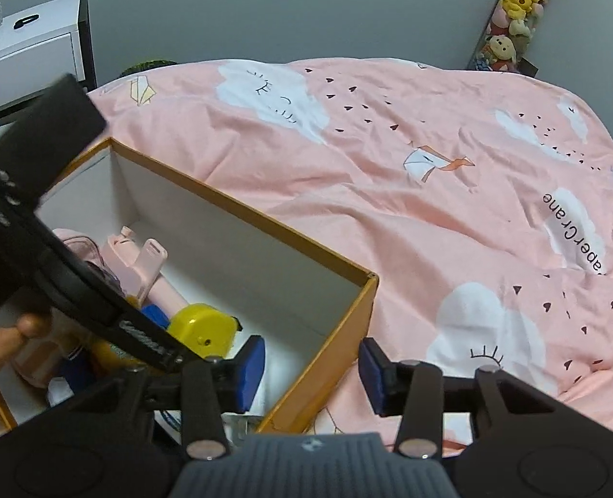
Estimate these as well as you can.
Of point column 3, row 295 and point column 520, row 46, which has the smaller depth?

point column 3, row 295

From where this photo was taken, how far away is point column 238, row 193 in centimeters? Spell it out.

forty-five centimetres

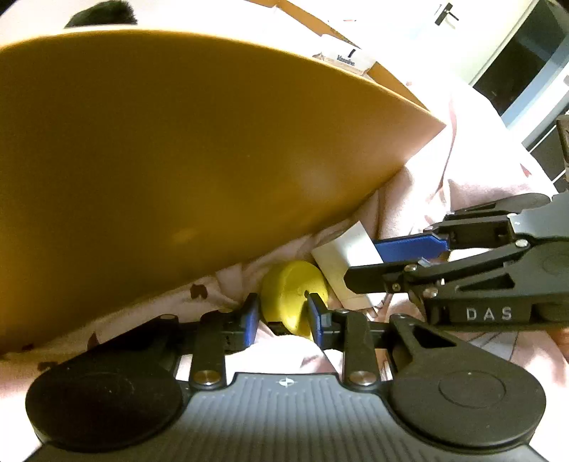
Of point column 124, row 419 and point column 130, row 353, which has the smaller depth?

point column 124, row 419

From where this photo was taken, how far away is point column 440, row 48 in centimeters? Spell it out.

one hundred fifty-nine centimetres

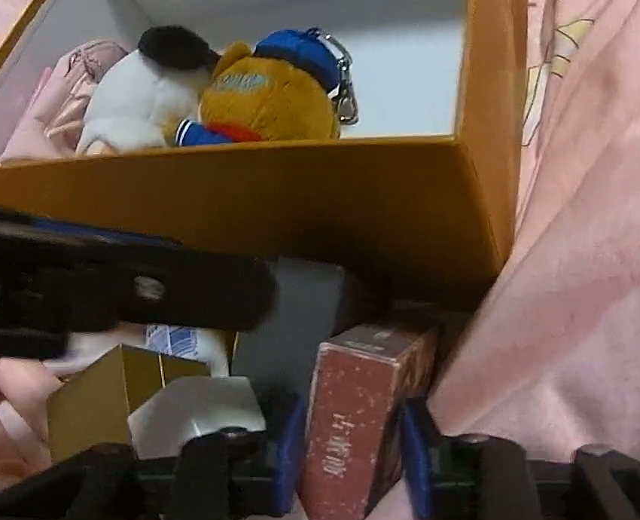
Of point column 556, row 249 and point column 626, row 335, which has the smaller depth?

point column 626, row 335

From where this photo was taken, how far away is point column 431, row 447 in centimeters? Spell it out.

ten centimetres

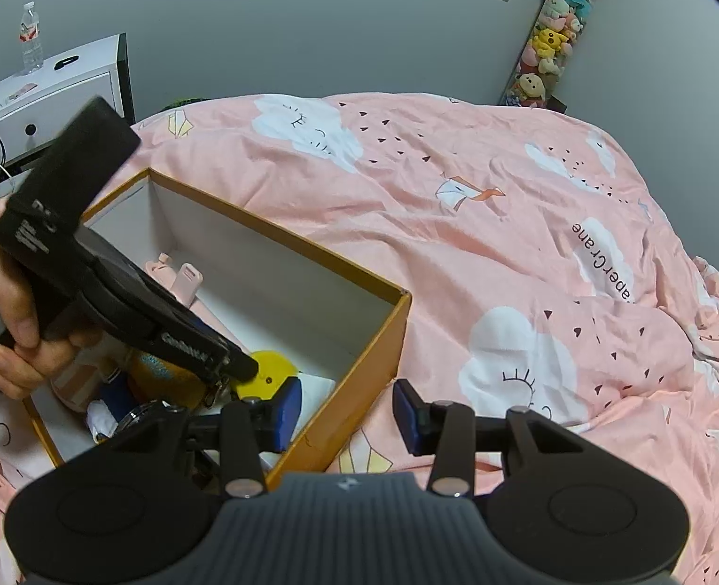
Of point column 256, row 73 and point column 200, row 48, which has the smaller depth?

point column 200, row 48

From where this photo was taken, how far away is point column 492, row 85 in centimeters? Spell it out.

one hundred seventy-six centimetres

